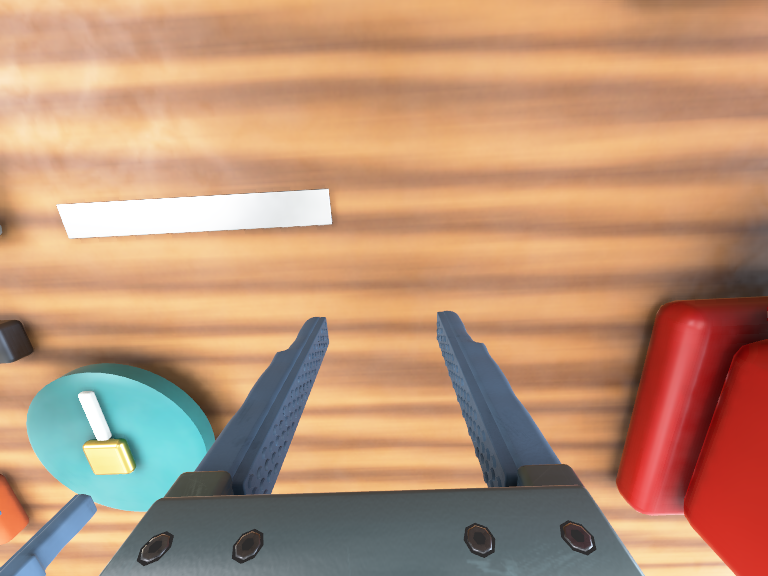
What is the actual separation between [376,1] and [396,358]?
0.271 m

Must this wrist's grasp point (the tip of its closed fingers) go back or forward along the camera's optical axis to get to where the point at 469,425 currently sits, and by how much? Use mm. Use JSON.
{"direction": "back", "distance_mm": 66}

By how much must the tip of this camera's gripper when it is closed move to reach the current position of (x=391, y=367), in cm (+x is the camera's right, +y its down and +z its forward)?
(0.8, 5.4, 11.6)

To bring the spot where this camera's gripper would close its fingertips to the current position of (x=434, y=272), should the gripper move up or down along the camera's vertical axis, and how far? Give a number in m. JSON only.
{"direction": "up", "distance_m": 0.036}

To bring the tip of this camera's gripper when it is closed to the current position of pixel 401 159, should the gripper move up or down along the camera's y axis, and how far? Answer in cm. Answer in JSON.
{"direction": "up", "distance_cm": 12.1}

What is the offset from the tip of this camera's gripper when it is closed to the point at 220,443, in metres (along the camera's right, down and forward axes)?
(-0.044, 0.020, -0.086)

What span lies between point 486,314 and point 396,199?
128mm

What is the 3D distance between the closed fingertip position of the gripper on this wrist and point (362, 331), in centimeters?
10.8

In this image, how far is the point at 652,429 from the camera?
10.40 inches

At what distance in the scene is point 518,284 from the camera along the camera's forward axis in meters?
0.256

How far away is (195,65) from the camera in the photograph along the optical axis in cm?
20.9

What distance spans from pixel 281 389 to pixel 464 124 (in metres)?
0.216

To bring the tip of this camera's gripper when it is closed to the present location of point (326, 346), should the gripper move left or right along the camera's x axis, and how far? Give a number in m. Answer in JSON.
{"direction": "left", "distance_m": 0.030}

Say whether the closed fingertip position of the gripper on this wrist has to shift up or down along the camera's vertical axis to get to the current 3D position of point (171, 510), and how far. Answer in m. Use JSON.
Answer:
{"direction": "down", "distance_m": 0.018}

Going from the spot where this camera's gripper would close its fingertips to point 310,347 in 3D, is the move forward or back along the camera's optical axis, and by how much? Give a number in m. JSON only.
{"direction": "back", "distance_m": 0.035}

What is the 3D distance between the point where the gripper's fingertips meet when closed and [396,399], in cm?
15.5

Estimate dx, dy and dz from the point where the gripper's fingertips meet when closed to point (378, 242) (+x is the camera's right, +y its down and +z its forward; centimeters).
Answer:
(-0.4, -6.0, 7.9)

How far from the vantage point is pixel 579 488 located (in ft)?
0.176

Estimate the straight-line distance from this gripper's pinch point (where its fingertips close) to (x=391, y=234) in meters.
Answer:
0.102

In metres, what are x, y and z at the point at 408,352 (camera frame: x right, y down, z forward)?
(0.023, 0.060, 0.277)
